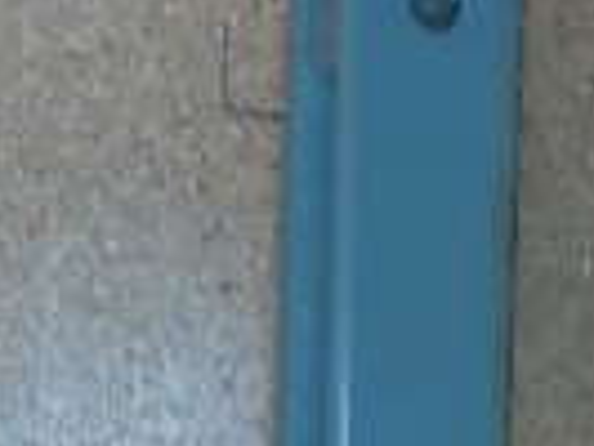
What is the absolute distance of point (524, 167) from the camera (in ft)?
0.782

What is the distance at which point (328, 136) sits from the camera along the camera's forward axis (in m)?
0.205

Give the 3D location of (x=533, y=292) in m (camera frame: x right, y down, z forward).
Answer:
(0.042, 0.012, 0.239)

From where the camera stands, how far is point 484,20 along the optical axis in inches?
6.77

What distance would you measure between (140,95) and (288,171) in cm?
3.6

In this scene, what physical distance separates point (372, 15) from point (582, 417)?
0.330 ft

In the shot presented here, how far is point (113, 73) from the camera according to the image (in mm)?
234

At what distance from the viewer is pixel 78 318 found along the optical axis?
23.5cm

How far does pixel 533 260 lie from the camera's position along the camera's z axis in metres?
0.239

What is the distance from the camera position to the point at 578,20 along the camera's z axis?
23.8 cm

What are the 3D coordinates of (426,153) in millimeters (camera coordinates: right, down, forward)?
(16, -9, 172)

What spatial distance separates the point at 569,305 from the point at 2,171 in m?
0.101

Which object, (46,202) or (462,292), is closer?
(462,292)

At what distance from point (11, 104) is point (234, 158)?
0.039m

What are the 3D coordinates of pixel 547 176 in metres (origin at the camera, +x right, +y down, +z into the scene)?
(0.044, -0.008, 0.239)

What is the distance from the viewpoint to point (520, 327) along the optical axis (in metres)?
0.239

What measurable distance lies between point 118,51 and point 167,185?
0.080ft

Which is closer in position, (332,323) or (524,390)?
(332,323)

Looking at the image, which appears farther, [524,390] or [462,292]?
[524,390]

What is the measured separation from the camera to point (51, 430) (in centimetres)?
23.5
